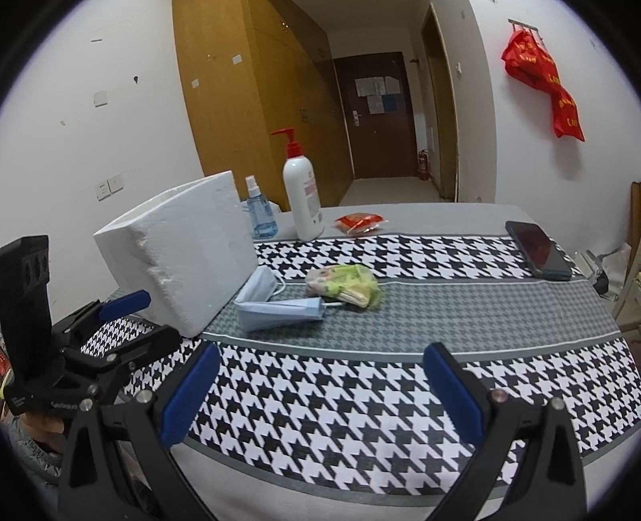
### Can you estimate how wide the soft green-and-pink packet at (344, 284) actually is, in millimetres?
44

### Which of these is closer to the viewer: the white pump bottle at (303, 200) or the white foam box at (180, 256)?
white foam box

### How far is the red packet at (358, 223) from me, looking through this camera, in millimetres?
403

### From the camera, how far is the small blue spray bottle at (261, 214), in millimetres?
464

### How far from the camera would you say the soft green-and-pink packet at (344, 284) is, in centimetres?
26.7

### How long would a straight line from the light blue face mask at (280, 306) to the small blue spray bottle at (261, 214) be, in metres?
0.285

